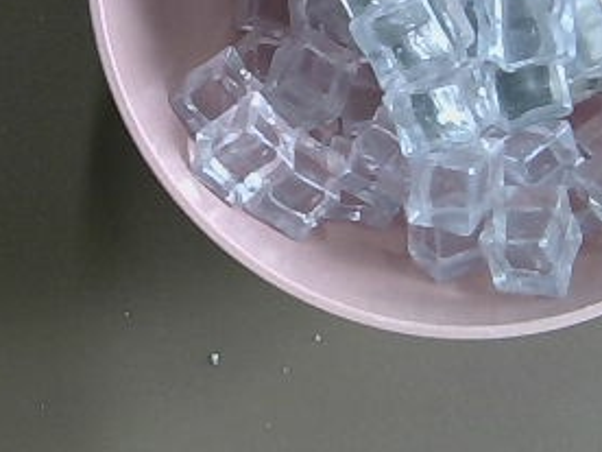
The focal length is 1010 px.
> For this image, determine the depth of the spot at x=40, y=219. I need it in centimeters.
35.2 cm.
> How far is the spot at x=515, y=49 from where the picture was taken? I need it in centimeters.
27.0 cm.
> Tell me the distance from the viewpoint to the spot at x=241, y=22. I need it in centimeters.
33.2 cm.
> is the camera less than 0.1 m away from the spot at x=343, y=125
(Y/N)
N.
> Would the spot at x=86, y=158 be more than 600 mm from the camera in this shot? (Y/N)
N.
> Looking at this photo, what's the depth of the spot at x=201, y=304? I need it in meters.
0.360 m.
